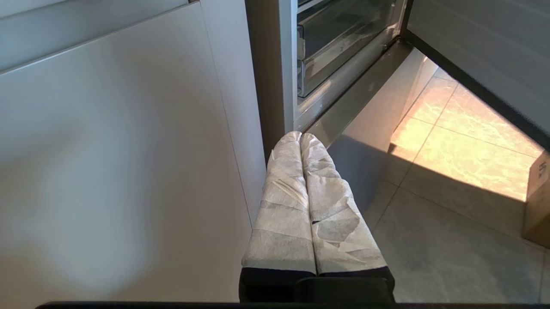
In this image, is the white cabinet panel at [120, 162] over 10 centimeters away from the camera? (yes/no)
yes
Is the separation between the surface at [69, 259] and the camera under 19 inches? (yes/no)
yes
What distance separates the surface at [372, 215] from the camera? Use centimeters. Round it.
about 118 centimeters
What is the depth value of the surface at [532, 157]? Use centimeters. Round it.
about 133 centimeters
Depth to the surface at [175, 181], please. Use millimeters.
about 325 millimeters
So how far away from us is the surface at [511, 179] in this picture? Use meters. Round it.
about 1.26 meters
